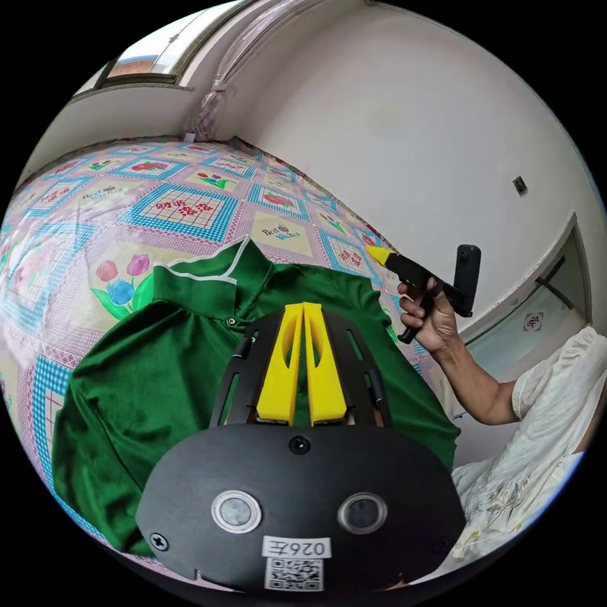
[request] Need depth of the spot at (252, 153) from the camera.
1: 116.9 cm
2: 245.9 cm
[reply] 1: 116.9 cm
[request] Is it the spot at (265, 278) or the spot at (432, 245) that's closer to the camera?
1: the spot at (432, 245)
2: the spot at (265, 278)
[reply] 2: the spot at (265, 278)
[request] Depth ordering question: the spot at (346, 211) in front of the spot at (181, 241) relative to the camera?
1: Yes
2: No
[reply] 2: No
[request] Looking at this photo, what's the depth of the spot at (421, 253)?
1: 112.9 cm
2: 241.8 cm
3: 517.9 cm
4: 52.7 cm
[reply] 1: 112.9 cm
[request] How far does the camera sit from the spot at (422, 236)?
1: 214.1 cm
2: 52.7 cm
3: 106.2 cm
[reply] 3: 106.2 cm
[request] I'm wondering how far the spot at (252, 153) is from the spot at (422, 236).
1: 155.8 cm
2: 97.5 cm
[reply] 1: 155.8 cm
